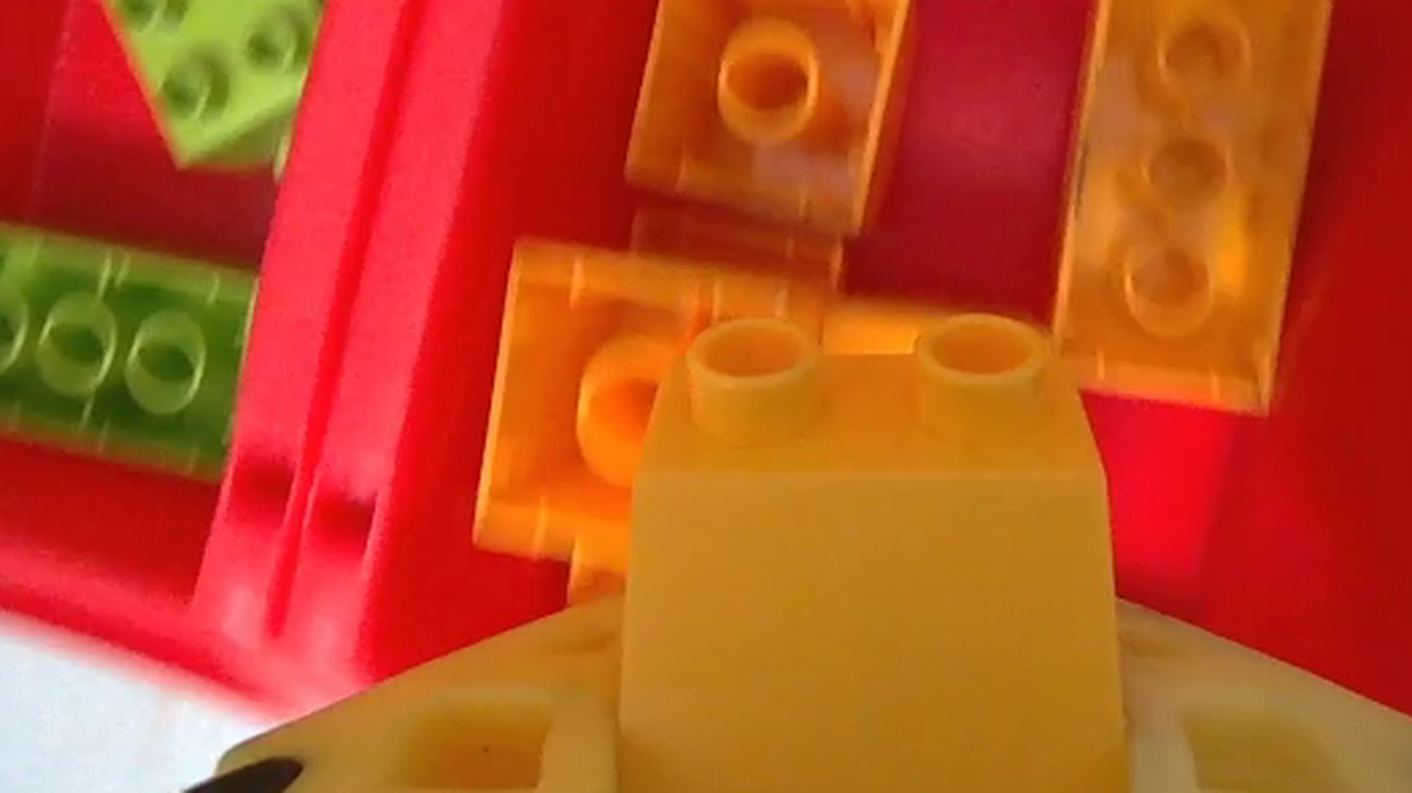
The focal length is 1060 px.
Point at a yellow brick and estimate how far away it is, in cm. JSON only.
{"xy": [867, 675], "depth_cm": 6.2}
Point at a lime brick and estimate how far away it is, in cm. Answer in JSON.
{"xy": [117, 343], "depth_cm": 17.2}
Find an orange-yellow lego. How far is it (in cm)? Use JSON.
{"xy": [598, 322], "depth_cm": 12.2}
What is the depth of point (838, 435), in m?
0.069
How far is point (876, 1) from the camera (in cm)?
14.0
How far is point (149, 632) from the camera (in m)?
0.151
